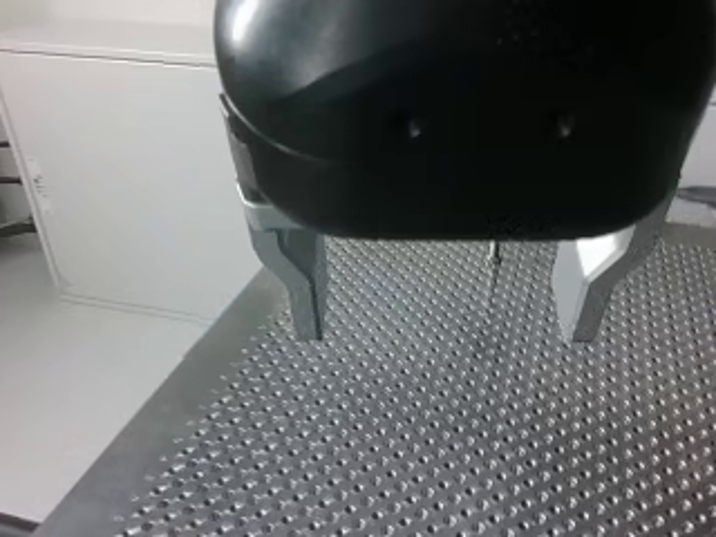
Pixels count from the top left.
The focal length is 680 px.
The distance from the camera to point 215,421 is 56cm.
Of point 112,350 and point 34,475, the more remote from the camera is point 112,350.
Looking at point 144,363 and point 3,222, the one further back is point 3,222.
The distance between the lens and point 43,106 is 170cm.
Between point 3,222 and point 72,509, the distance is 217cm.
